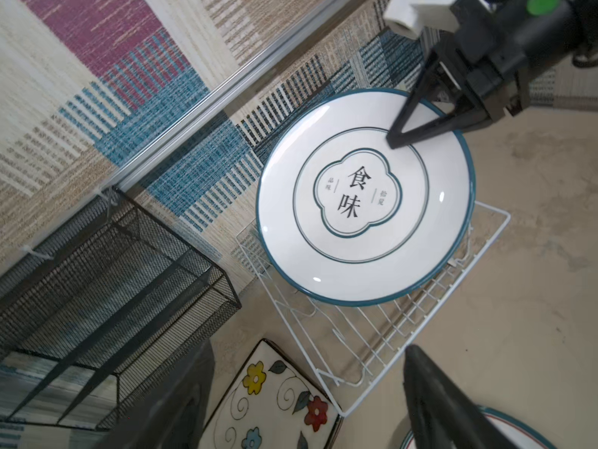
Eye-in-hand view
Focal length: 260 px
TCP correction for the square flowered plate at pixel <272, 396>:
Left: 64 millimetres, down: 368 millimetres.
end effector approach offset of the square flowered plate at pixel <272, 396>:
196 millimetres.
